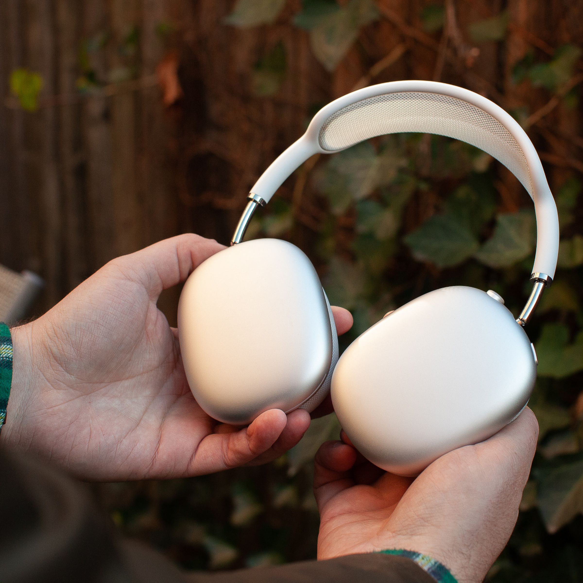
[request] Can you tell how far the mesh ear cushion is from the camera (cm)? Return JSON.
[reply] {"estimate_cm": 34.6}
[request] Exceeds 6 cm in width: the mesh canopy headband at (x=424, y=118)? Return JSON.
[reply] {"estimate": true}
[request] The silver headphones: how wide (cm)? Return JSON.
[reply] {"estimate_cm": 16.6}
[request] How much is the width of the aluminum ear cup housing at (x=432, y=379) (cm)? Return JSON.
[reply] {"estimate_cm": 6.9}
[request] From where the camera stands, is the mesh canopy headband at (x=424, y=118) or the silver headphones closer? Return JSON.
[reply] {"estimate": "silver headphones"}
